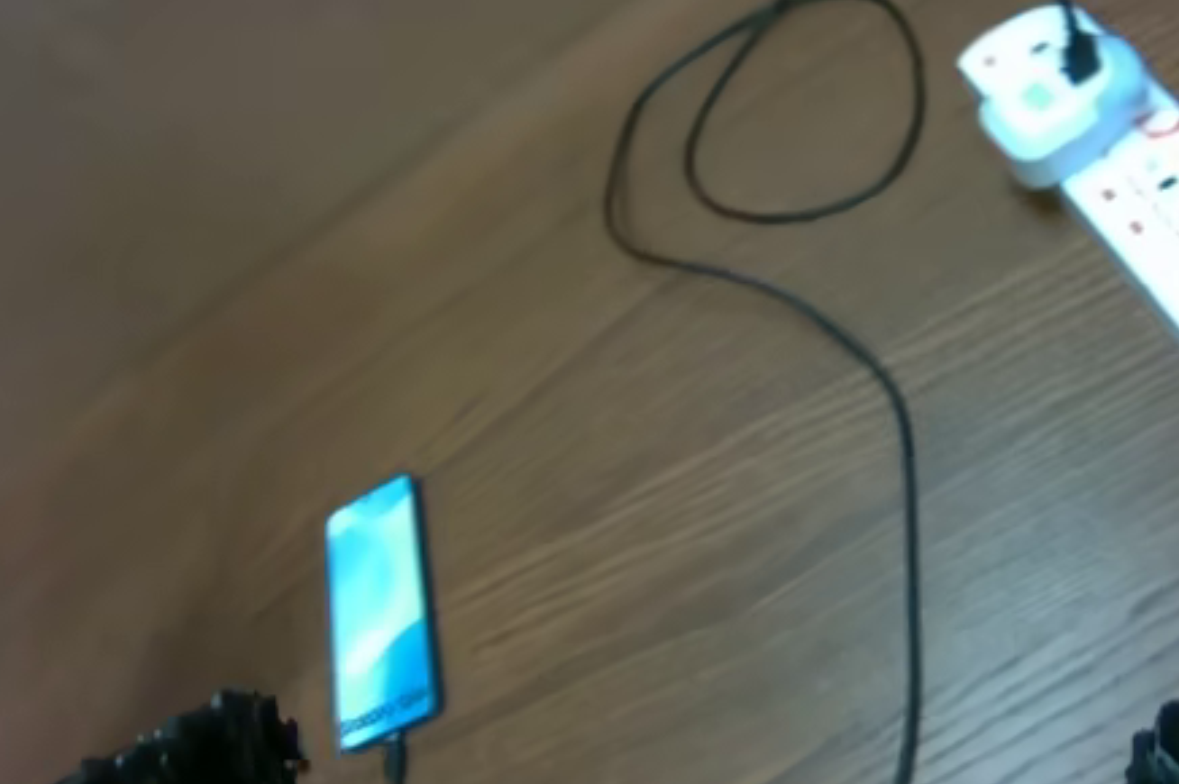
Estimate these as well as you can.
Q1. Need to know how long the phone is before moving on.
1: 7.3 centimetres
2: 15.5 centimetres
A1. 2

